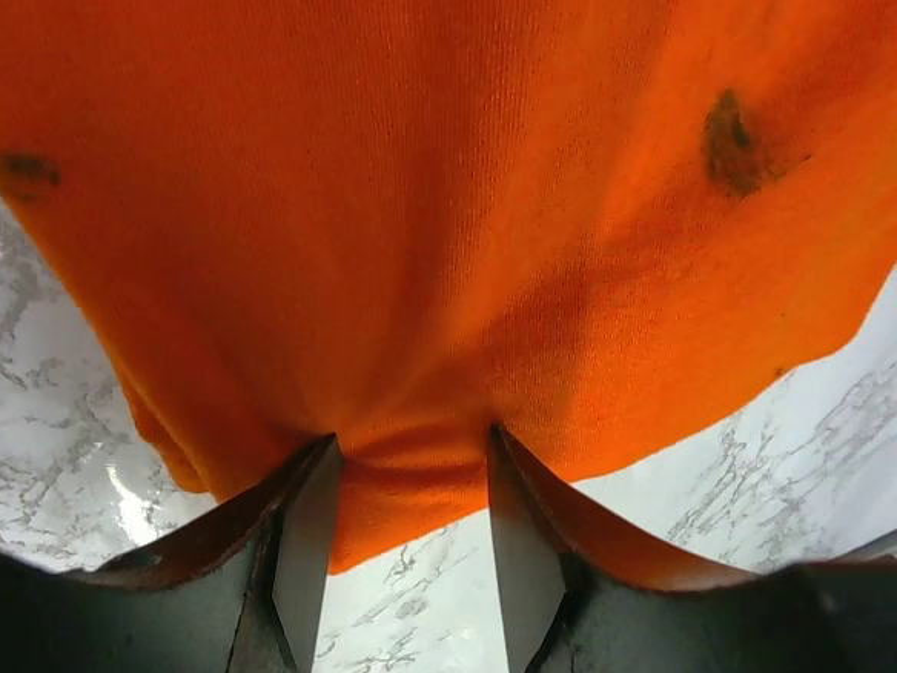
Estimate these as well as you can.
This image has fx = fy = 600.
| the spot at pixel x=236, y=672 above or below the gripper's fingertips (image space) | below |
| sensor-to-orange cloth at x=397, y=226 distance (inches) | 4 |
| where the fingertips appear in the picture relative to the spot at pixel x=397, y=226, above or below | below |
